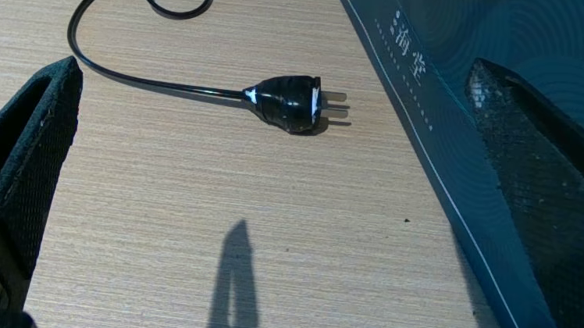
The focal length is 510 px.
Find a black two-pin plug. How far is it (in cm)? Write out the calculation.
Position in the image: (286, 100)
Edges: (248, 104), (326, 104)
Size in the image = 326 - 248 = 78 px
Physical size: about 4.5 cm
Distance = focal length * physical size / size in the image = 510 * 4.5 / 78 = 29.4 cm
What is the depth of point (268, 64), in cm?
33.8
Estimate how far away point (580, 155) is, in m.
0.083
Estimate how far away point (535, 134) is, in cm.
9.0
